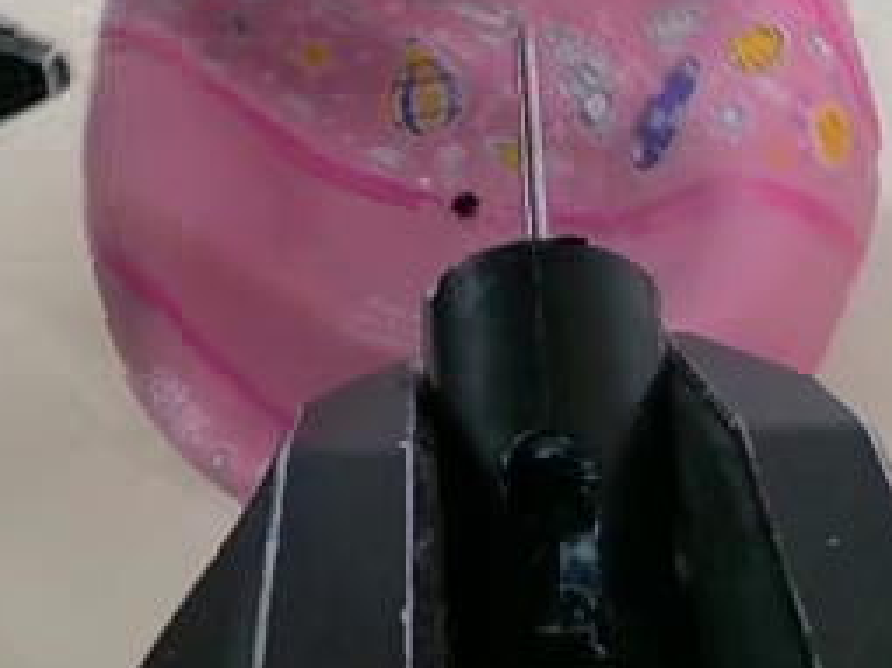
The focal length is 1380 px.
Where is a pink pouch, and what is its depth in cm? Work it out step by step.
Pixel: (302, 124)
Edge pixels: (89, 190), (848, 24)
Apparent span = sqrt((848 - 89)^2 + (190 - 24)^2) = 777 px
True span ≈ 15.6 cm
Depth = focal length * true span / apparent span = 1380 * 15.6 / 777 = 27.7 cm
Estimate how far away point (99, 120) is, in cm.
30.0
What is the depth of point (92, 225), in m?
0.29
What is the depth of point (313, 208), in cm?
29.0
